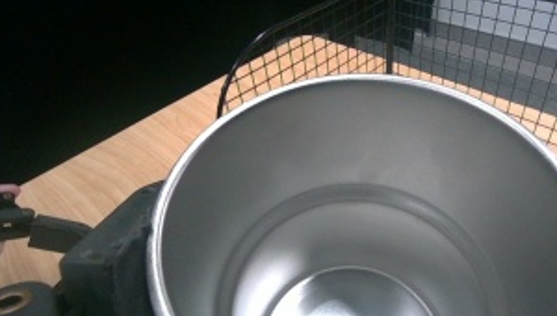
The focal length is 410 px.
**Where along the depth axis is the point at (145,266), counting from the camera (mm)?**
70

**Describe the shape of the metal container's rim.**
The rim is round.

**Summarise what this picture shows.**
A large, shiny metal container is seen from above its open top, with a black wire mesh item on a wooden surface behind it and dark gripper parts at the lower left.

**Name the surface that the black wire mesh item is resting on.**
a light wooden surface

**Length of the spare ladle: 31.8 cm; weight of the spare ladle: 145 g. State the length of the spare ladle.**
The spare ladle is 31.8 cm long.

**Which of these two is further from the camera: the point at (335,300), the point at (65,184)?**
point at (65,184)

**The cup at (374,251) or the point at (520,36), which one's closer?**
cup at (374,251)

